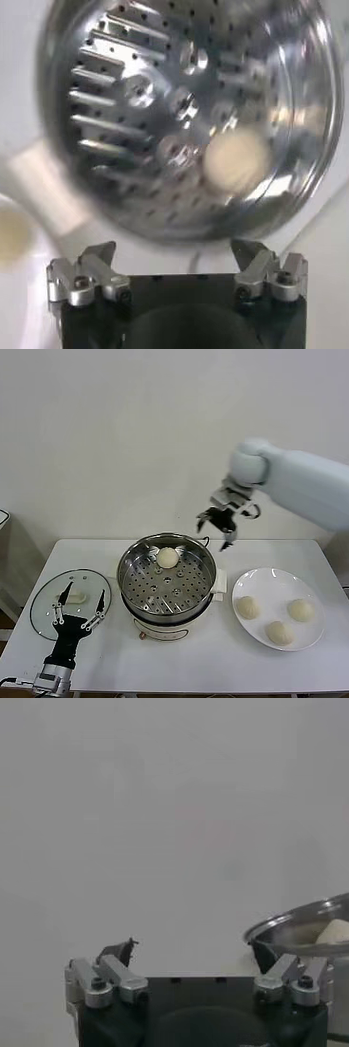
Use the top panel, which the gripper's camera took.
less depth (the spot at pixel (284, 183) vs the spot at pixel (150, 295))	the spot at pixel (150, 295)
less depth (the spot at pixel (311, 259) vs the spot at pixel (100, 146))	the spot at pixel (100, 146)
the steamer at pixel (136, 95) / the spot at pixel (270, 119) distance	15.9cm
